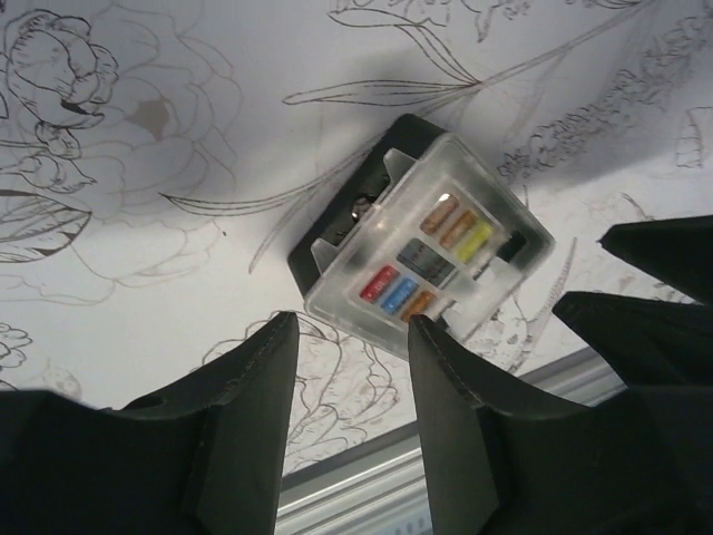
What advance is still needed to bring the fingertips level with the box at x=429, y=240? (Unit: centimeters) 3.6 centimetres
Is the closest approach of the TCP's axis to the box at x=429, y=240 within 2 centimetres? No
